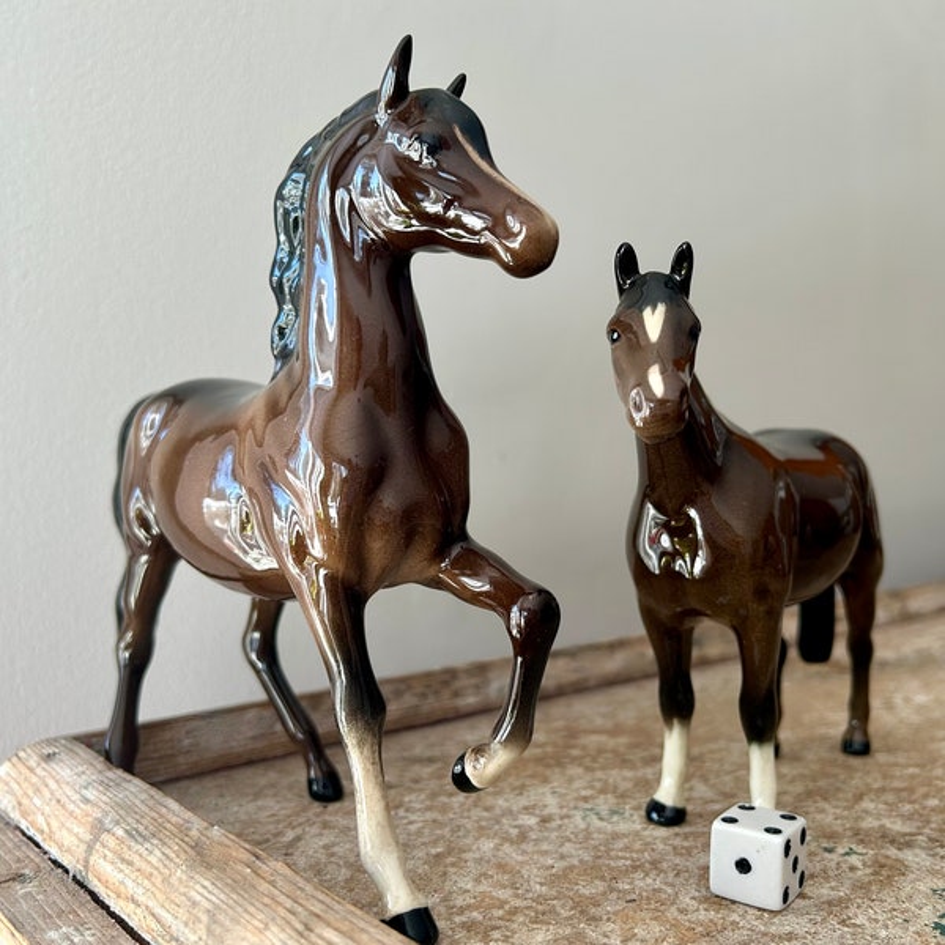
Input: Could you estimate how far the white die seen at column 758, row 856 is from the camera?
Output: It's about 32.4 cm away.
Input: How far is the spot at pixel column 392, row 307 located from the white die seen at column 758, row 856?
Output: roughly 13.0 cm
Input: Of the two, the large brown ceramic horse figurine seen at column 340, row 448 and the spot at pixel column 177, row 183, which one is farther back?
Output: The spot at pixel column 177, row 183.
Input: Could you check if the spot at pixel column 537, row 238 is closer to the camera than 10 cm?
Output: No
